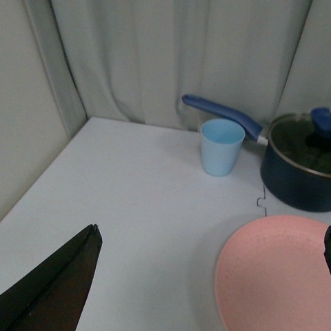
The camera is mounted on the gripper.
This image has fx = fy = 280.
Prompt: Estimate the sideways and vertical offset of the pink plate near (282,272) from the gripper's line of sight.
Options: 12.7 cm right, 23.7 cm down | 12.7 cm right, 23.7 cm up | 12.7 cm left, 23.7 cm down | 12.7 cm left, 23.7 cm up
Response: 12.7 cm right, 23.7 cm down

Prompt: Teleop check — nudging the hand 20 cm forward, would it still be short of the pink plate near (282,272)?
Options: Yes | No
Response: No

